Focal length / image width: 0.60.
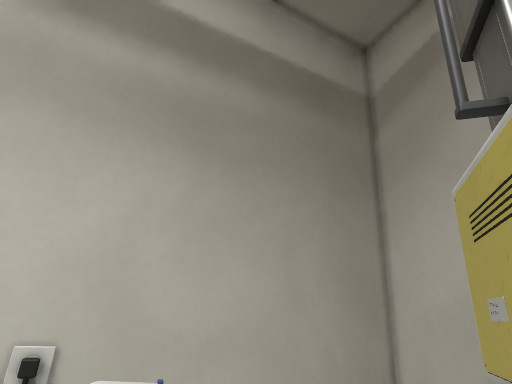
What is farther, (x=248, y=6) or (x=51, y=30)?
(x=248, y=6)

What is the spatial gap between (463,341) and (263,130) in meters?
0.991

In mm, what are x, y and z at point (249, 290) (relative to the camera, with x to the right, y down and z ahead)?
(-21, 320, 1019)

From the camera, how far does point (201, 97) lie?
1.156m

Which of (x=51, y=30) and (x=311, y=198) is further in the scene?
(x=311, y=198)

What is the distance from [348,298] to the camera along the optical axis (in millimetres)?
1194

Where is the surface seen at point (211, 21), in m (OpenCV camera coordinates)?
(-0.183, -0.701, 1.290)

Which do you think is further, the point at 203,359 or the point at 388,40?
the point at 388,40

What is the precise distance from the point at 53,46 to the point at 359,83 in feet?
4.430

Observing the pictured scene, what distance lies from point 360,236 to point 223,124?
2.383 ft

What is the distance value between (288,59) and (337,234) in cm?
81.8

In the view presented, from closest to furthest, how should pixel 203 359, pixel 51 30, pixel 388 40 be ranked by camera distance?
pixel 203 359
pixel 51 30
pixel 388 40

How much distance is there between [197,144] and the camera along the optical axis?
109.0 centimetres

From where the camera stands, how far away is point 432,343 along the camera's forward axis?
1.090 meters

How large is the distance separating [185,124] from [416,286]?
41.02 inches

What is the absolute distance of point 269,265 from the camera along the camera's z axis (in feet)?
3.543

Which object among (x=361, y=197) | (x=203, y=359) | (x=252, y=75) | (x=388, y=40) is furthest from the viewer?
(x=388, y=40)

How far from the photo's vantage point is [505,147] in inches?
11.87

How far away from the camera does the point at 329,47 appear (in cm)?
161.3

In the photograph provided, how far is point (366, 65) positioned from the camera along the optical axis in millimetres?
1721

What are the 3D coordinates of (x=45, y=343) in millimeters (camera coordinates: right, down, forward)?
(-498, 359, 743)

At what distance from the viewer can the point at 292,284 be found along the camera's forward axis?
1.099 meters

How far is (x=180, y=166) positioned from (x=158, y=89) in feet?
0.942
